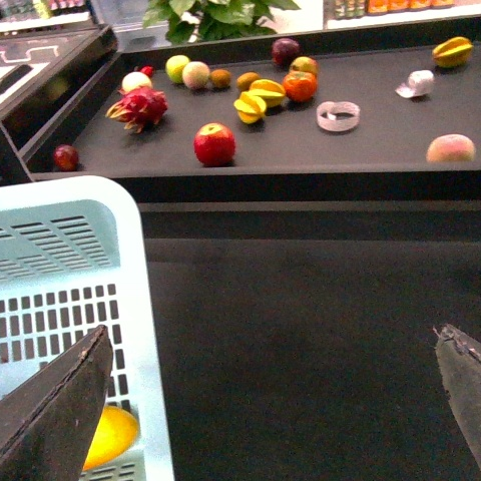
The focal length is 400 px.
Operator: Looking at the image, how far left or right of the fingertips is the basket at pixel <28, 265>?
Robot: 0.217 meters left.
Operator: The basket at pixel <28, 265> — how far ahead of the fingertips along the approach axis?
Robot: 0.263 meters.
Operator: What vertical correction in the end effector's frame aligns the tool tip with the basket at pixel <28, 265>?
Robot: 0.150 meters down.
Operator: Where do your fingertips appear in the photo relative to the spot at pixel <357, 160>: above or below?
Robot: Below.
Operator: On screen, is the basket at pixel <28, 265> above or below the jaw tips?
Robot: Above.
